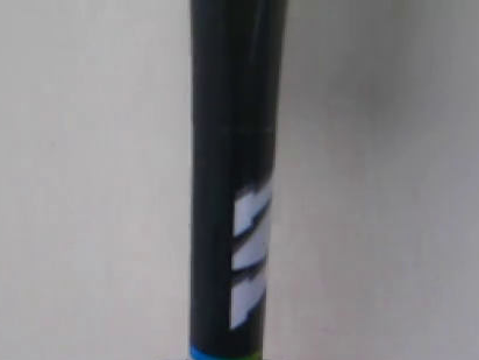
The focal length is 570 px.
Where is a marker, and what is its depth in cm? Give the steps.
Location: (237, 175)
Edge pixels: (191, 279), (266, 279)
Span in pixels = 266 - 191 = 75 px
Actual span ≈ 1.2 cm
Depth = focal length * actual span / span in pixels = 570 * 1.2 / 75 = 9.1 cm
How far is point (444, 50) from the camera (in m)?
0.13
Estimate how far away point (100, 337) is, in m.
0.20
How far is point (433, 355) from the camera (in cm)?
15.3
